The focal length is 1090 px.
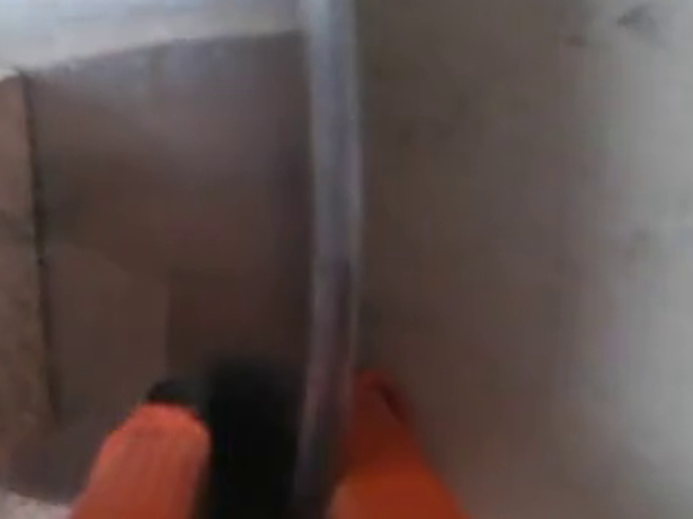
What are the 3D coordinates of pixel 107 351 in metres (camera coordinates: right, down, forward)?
(-0.027, 0.011, 0.125)

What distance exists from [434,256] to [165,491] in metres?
0.036

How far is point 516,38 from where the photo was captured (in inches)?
3.97

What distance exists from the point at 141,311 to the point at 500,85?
0.155 ft

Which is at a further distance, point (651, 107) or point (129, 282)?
point (129, 282)

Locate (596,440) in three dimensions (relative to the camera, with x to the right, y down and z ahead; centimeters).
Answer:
(2.4, 1.7, 11.0)

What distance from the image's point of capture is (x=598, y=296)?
10.5 centimetres

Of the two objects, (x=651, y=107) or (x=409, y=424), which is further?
(x=409, y=424)

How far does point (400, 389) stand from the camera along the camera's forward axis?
0.118 metres

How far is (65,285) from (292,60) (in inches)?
1.63

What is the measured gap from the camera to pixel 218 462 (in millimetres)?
119

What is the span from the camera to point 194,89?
11.0 centimetres

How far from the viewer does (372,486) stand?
3.76 inches

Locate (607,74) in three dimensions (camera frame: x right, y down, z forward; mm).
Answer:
(23, -17, 99)

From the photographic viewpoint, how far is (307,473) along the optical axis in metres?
0.100

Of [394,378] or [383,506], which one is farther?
[394,378]

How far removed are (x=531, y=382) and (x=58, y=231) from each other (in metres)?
0.055

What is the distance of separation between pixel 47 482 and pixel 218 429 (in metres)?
0.031

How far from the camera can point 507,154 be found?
105 millimetres

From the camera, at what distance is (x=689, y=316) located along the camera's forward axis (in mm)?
102
